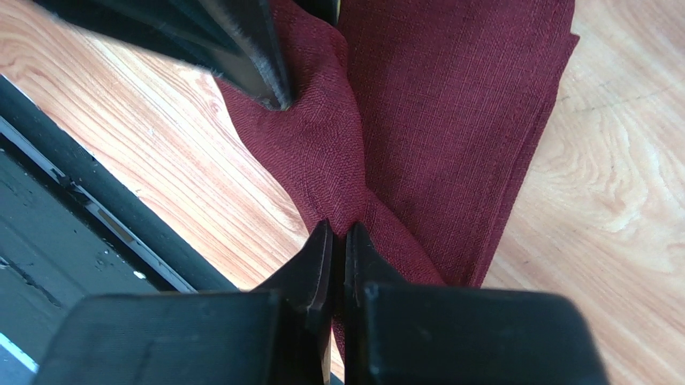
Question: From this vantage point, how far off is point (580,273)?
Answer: ~16.5 centimetres.

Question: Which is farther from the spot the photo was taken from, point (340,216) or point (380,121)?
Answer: Point (380,121).

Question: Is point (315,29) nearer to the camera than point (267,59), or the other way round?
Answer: Point (267,59).

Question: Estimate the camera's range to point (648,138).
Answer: ~14.6 centimetres.

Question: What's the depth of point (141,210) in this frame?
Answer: ~21.3 centimetres.

